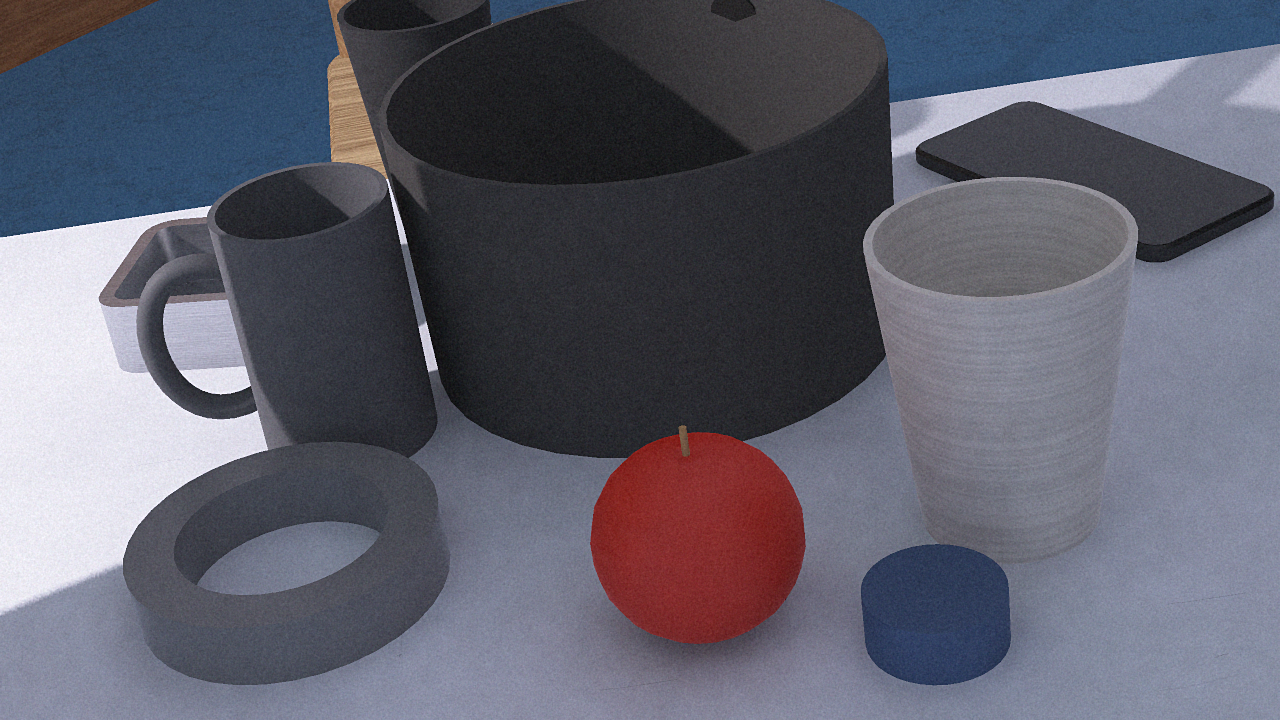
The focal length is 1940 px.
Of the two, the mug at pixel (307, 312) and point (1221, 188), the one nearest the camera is the mug at pixel (307, 312).
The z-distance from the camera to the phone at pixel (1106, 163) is 0.88 m.
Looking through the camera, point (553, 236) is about 0.69 m away.
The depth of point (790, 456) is 0.72 m.
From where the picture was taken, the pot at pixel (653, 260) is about 0.69 m away.
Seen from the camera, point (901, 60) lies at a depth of 3.18 m.
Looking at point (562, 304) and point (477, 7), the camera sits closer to point (562, 304).
